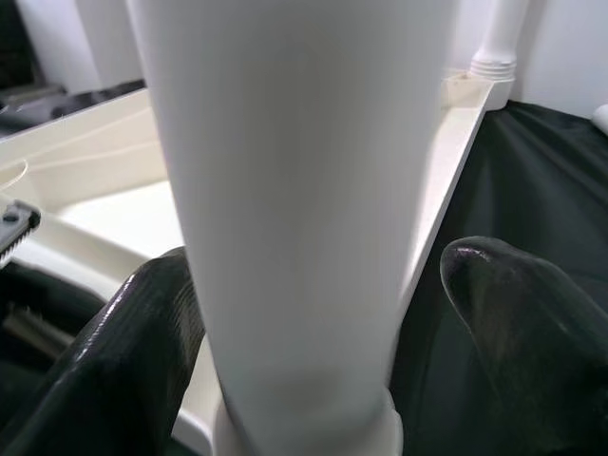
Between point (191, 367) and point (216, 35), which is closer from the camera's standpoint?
point (216, 35)

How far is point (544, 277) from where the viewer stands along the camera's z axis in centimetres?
7.2

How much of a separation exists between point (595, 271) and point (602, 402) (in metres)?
0.245

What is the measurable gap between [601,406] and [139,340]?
6.9cm

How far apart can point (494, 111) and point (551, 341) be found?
0.452m

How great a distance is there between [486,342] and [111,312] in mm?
72

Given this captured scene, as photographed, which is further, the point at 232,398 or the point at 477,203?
the point at 477,203

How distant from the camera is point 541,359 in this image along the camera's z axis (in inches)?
2.48

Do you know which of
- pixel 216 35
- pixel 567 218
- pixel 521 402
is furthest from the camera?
pixel 567 218

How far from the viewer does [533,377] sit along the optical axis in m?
0.065

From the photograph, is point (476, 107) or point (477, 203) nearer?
point (477, 203)

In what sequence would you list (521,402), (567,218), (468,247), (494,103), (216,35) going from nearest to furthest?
(216,35) → (521,402) → (468,247) → (567,218) → (494,103)

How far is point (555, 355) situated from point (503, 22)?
449mm

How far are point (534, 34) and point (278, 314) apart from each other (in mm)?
465

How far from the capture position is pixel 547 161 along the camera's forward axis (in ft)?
1.327

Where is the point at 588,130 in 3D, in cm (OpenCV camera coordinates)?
(29.1, -9.5, 38.7)

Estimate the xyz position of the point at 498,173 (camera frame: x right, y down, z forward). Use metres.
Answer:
(0.193, -0.050, 0.377)

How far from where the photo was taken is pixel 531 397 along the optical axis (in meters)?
0.065

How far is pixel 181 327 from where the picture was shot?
0.068 metres

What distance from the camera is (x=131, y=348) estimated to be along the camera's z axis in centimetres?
5.9

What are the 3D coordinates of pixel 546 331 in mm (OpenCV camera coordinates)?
(41, 18, 64)

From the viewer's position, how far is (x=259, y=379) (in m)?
0.067

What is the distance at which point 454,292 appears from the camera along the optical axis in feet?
0.293
